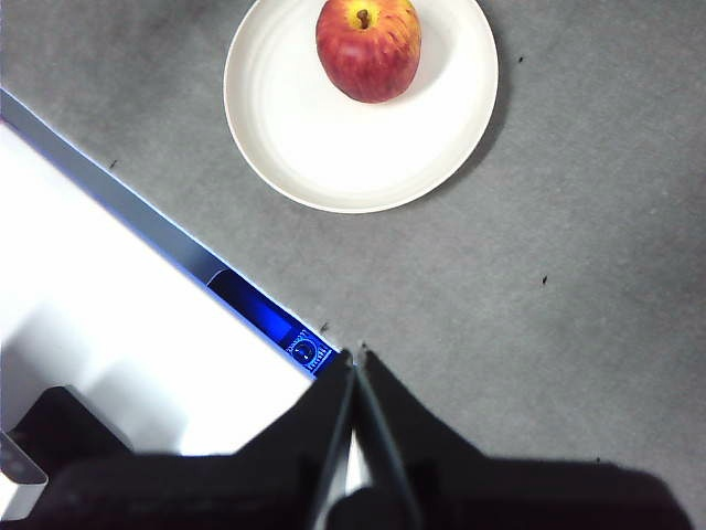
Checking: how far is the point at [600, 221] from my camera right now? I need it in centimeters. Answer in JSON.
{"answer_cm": 35.2}
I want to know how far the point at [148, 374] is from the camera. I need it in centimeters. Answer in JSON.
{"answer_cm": 37.8}
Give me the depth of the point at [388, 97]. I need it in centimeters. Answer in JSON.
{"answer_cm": 35.9}
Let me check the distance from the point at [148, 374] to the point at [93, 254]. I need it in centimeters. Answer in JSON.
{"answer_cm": 10.5}
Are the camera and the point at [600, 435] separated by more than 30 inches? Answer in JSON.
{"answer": false}
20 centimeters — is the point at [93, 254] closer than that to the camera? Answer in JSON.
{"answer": false}
